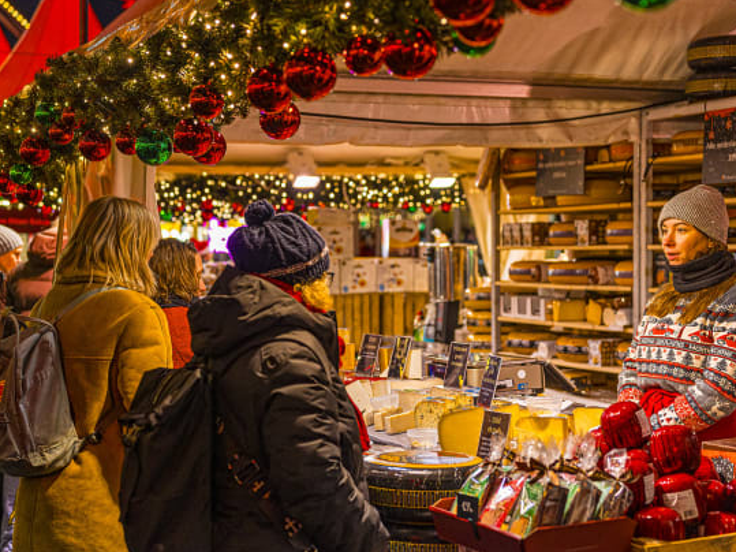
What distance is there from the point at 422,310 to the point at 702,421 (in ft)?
29.4

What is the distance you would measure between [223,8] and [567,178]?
4.13 metres

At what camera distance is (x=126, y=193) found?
474cm

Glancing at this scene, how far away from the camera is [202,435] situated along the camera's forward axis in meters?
1.98

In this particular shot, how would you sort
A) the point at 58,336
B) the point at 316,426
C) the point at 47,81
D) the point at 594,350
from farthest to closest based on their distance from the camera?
the point at 594,350 > the point at 47,81 > the point at 58,336 > the point at 316,426

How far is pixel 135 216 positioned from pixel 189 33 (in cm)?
74

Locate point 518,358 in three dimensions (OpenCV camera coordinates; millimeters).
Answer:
(776, 427, 4531)

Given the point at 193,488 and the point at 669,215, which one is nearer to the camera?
the point at 193,488

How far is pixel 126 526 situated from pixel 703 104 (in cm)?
454

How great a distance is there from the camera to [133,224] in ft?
9.05

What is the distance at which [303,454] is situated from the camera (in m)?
1.89

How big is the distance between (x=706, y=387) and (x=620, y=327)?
131 inches

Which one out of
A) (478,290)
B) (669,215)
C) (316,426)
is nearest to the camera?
(316,426)

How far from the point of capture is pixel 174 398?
1.97 metres

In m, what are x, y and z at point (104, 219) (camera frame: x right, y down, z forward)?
(-0.82, -0.18, 2.73)

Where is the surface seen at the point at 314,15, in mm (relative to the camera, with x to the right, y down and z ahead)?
(-139, -680, 2292)

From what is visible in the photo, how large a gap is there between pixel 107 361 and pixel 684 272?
2.01m

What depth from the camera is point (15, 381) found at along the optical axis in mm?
2556

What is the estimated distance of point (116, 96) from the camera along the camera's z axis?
3.57m

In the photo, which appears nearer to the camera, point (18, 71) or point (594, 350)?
point (18, 71)

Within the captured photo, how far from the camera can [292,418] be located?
6.21ft

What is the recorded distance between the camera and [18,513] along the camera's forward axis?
2652mm

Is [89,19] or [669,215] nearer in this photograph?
[669,215]
